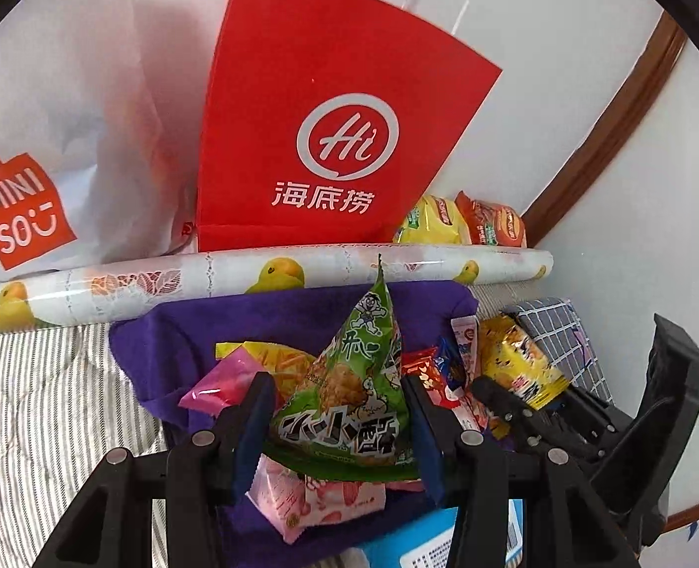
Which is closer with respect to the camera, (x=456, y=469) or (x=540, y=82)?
(x=456, y=469)

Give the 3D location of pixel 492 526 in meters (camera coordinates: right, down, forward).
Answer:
(0.030, 0.047, 0.041)

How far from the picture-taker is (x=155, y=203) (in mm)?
212

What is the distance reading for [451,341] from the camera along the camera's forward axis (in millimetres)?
325

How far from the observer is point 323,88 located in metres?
0.18

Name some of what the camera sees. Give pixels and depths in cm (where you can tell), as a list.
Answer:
- purple cloth [253,325]: 24.6 cm
- white MINISO plastic bag [44,156]
- yellow packet [516,359]: 16.7 cm
- green snack packet [347,394]: 9.4 cm
- red paper bag [327,131]: 21.4 cm
- rolled printed sheet [243,280]: 23.3 cm

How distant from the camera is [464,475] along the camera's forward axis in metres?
0.06

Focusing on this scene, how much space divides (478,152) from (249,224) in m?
0.39

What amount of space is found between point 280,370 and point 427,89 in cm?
23.6

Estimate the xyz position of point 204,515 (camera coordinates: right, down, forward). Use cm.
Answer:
(-2.9, 4.6, 4.3)

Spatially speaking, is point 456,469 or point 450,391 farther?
point 450,391

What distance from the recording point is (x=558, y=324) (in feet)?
1.40

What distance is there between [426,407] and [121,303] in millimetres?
222

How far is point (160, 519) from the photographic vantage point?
135 mm

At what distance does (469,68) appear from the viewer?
19.3 cm

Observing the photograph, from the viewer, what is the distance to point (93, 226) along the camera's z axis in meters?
0.16

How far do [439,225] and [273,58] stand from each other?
1.058 feet
